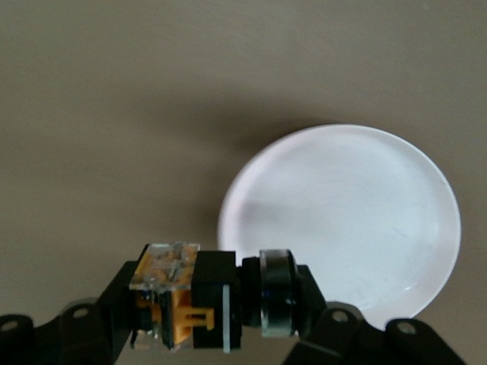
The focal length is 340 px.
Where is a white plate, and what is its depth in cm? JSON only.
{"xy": [348, 196], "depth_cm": 27.5}
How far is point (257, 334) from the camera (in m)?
0.312
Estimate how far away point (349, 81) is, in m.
0.260
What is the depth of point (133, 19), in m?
0.263
